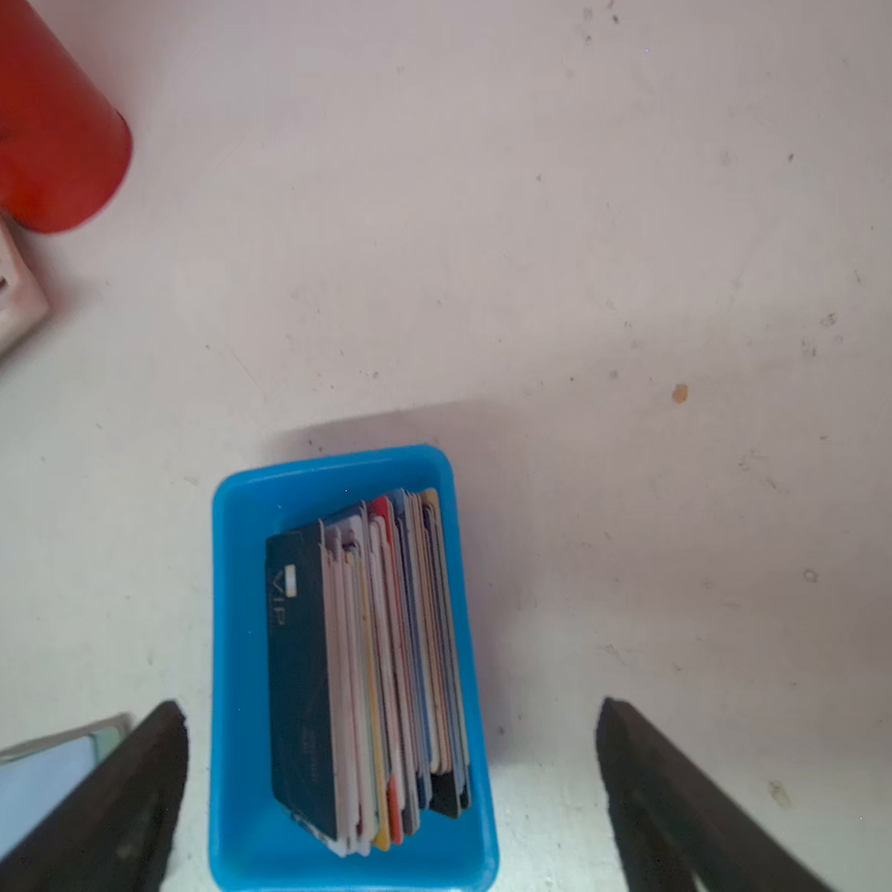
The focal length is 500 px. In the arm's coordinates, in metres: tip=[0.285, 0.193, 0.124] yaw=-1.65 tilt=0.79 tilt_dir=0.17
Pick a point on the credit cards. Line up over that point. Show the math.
Credit cards: pixel (366, 664)
Going straight down, the gripper lands at: (433, 677)
Gap right in the image ≈ -0.022 m
Gap up in the image ≈ 0.003 m
Image right, in the arm's axes = (cos(yaw), sin(yaw)) = (cos(-1.65), sin(-1.65)) = (-0.079, -0.997)
Image up, in the arm's axes = (-sin(yaw), cos(yaw)) = (0.997, -0.079)
Move = gap right × image right + gap up × image up = -0.022 × (-0.079, -0.997) + 0.003 × (0.997, -0.079) = (0.005, 0.022) m
Target = tip + move = (0.285, 0.193) + (0.005, 0.022) = (0.290, 0.215) m
Length of the move = √(0.005² + 0.022²) = 0.023 m
Lined up before the move (within 0.02 m)? 0.023 ≥ 0.02, so no
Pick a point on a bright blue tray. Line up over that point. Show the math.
Bright blue tray: pixel (234, 618)
Going straight down, the gripper lands at: (433, 677)
Gap right in the image ≈ -0.075 m
Gap up in the image ≈ 0.017 m
Image right, in the arm's axes = (cos(yaw), sin(yaw)) = (cos(-1.65), sin(-1.65)) = (-0.079, -0.997)
Image up, in the arm's axes = (-sin(yaw), cos(yaw)) = (0.997, -0.079)
Move = gap right × image right + gap up × image up = -0.075 × (-0.079, -0.997) + 0.017 × (0.997, -0.079) = (0.023, 0.073) m
Target = tip + move = (0.285, 0.193) + (0.023, 0.073) = (0.308, 0.266) m
Length of the move = √(0.023² + 0.073²) = 0.077 m
Lined up before the move (within 0.02 m)? 0.077 ≥ 0.02, so no
